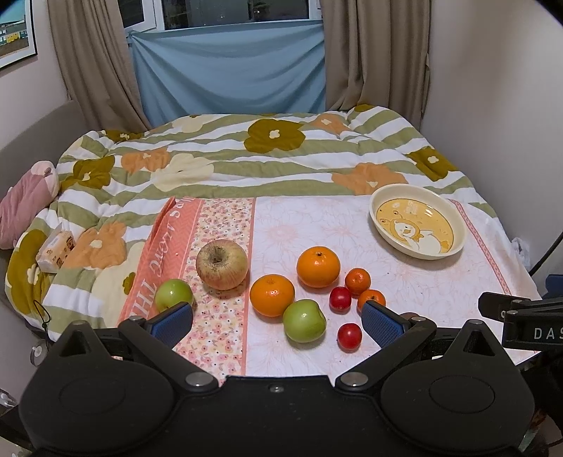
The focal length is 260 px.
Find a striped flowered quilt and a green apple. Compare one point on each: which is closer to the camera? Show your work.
Striped flowered quilt: at (118, 180), depth ≈ 91.6 cm
Green apple: at (303, 318), depth ≈ 29.4 cm
Depths: 29.4 < 91.6
Answer: green apple
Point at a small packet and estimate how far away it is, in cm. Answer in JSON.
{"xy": [57, 246], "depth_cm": 60.1}
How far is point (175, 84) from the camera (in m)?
1.30
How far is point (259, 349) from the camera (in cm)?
31.3
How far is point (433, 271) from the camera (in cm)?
37.8
